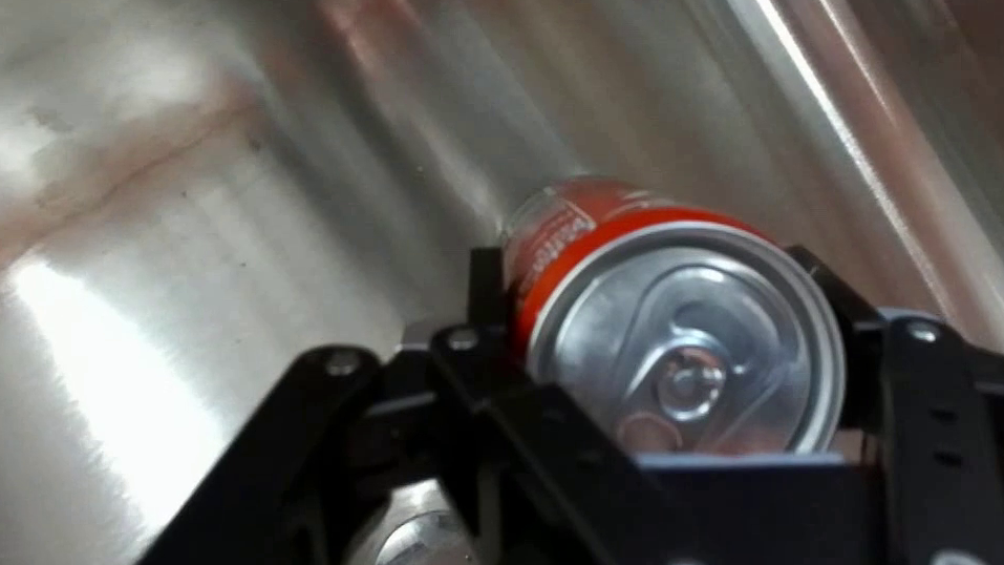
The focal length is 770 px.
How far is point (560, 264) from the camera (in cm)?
14.1
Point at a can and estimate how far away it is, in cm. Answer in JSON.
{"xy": [675, 321], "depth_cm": 13.8}
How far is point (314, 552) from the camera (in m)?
0.10
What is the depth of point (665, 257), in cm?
13.8
